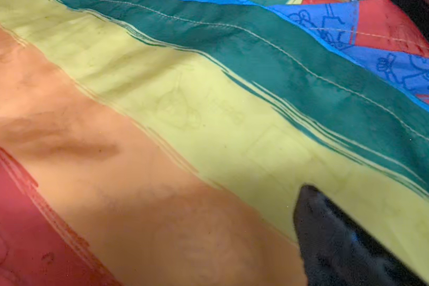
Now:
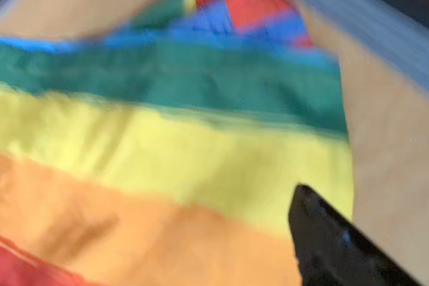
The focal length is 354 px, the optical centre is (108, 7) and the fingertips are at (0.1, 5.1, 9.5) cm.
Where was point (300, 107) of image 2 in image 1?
[417, 163]
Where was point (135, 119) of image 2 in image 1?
[188, 63]
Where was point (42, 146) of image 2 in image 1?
[56, 43]
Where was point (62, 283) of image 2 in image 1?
[8, 175]
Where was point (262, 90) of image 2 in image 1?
[369, 117]
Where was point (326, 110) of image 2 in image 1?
out of view
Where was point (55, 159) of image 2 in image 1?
[64, 61]
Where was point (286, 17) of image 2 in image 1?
[426, 65]
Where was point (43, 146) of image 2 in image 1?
[56, 44]
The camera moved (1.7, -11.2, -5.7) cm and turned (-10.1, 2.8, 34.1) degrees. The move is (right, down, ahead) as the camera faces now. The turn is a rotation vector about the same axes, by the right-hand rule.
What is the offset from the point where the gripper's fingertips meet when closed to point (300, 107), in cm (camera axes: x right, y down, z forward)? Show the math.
Match in image 1: (417, 163)
Lens distortion: small
Without the rotation = (417, 163) rotated by (10.1, -2.8, -34.1) degrees = (399, -88)
Disparity in y = -88 - 107 = -195 px
Pixels from centre = -88 - 7 = -95 px
Depth = (focal length × move down - pixels from centre × move ahead) / disparity = (354 × (-11.2) - (-95) × (-5.7)) / (-195) = (-3964.8 - 541.5) / (-195) = -4506.3 / (-195) = 23.1 cm
Right of the camera ≈ 12.5 cm
Down from the camera ≈ 6.1 cm
From the fingertips = (right, down, depth) - fingertips = (12.5, 6.1, 23.1) - (0.1, 5.1, 9.5) = (12.4, 1.0, 13.6) cm
Between the fingers? no
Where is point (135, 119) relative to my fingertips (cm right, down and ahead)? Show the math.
Match in image 1: (188, 63)
Lens distortion: small
Without the rotation = (188, 63) rotated by (10.1, -2.8, -34.1) degrees = (170, -45)
Disparity in y = -45 - 119 = -164 px
Pixels from centre = -45 - 7 = -52 px
Depth = (focal length × move down - pixels from centre × move ahead) / disparity = (354 × (-11.2) - (-52) × (-5.7)) / (-164) = (-3964.8 - 296.4) / (-164) = -4261.2 / (-164) = 26.0 cm
Right of the camera ≈ 1.9 cm
Down from the camera ≈ 7.7 cm
From the fingertips = (right, down, depth) - fingertips = (1.9, 7.7, 26.0) - (0.1, 5.1, 9.5) = (1.8, 2.6, 16.5) cm
Between the fingers? no
